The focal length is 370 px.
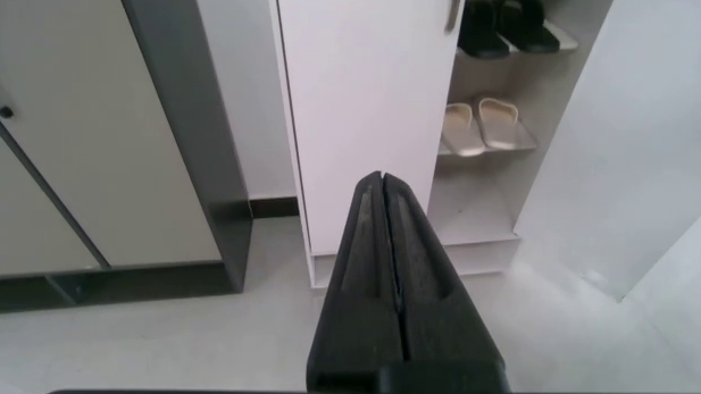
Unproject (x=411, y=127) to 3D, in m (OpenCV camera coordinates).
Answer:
(0.099, -0.112, 0.604)

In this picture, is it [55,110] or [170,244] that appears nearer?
[55,110]

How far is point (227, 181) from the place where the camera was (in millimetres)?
843

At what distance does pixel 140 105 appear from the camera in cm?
54.6

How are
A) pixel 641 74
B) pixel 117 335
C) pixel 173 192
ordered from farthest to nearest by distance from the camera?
pixel 117 335 → pixel 173 192 → pixel 641 74

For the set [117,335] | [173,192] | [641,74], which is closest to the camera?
[641,74]

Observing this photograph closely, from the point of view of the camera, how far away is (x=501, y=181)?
90.5 cm

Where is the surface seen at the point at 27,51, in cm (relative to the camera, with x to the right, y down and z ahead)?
(-41.9, -18.9, 48.3)

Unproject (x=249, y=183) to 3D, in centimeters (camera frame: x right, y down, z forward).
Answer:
(-27.2, -3.6, 99.9)

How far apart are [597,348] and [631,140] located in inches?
19.38

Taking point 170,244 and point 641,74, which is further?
point 170,244

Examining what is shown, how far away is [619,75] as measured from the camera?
55.2 cm

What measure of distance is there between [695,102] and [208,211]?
78.1 cm

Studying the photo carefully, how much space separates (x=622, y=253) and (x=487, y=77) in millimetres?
455

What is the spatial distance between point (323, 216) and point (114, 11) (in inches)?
17.59

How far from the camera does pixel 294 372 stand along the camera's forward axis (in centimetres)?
76.4

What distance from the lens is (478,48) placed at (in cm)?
57.3

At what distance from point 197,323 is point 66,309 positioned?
1.033ft

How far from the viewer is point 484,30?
621 mm

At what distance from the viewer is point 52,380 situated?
750 mm

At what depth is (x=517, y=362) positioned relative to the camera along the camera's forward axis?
2.556 feet

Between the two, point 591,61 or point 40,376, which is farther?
point 40,376

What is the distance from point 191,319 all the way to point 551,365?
799 millimetres
